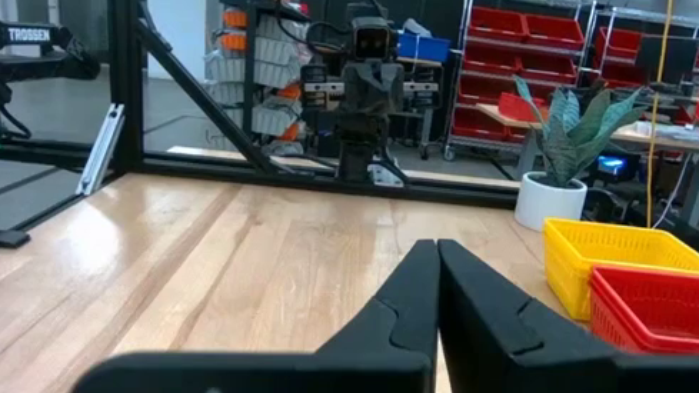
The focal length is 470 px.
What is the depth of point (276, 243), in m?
0.553
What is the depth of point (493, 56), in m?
4.288
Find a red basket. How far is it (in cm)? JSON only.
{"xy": [662, 313], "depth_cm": 43.1}
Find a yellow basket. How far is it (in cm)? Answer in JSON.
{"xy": [639, 246], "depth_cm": 54.0}
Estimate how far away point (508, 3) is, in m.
4.440
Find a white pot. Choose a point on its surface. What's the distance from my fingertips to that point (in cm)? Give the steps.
Where the fingertips would meet: at (434, 258), depth ~ 10.9 cm
White pot: at (545, 202), depth ~ 68.5 cm
Ahead = object depth - fingertip depth = 68.5 - 10.9 = 57.6 cm
Right of the fingertips ~ 22.0 cm
Down from the fingertips ~ 1.5 cm
Total distance = sqrt(ahead**2 + right**2 + down**2) = sqrt(57.6**2 + 22.0**2 + 1.5**2) = 61.7 cm
